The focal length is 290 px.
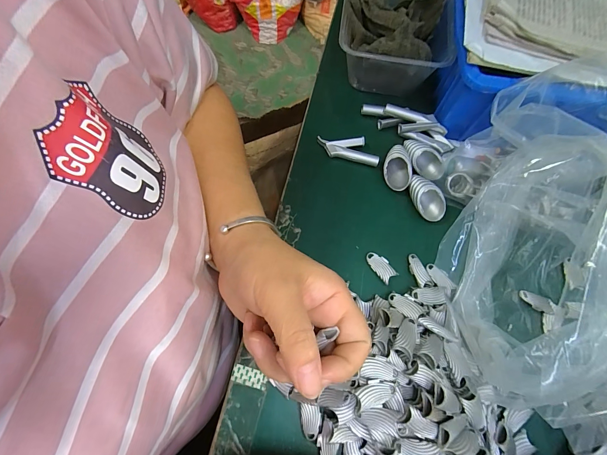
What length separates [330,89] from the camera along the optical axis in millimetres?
325

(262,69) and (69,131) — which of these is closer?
(69,131)

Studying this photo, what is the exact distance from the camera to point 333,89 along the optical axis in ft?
1.068

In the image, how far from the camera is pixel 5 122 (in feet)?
0.370

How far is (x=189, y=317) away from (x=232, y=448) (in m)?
0.107

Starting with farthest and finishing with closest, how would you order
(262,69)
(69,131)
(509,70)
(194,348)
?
1. (262,69)
2. (509,70)
3. (194,348)
4. (69,131)

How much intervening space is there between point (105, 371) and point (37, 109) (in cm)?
13.9

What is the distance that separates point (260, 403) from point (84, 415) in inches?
4.52

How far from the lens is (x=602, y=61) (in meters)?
0.220

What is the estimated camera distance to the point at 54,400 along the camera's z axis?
151mm

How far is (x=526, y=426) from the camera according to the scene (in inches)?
8.82

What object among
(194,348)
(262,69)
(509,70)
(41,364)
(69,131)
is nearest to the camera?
(69,131)

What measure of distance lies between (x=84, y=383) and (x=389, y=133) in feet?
1.049

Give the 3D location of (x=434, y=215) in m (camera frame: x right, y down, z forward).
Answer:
(0.123, -0.011, 0.275)

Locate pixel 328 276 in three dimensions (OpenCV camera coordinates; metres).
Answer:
(0.016, 0.031, 0.184)

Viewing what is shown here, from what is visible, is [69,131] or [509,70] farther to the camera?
[509,70]

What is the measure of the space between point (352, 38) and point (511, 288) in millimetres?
265

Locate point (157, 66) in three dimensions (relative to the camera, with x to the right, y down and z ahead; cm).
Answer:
(-8.8, -9.6, 17.6)

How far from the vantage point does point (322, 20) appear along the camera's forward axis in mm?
1337

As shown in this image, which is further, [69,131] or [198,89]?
[198,89]

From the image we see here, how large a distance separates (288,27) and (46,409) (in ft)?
5.288

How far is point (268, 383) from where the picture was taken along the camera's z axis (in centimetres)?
23.1

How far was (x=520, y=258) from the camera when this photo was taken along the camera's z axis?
245mm
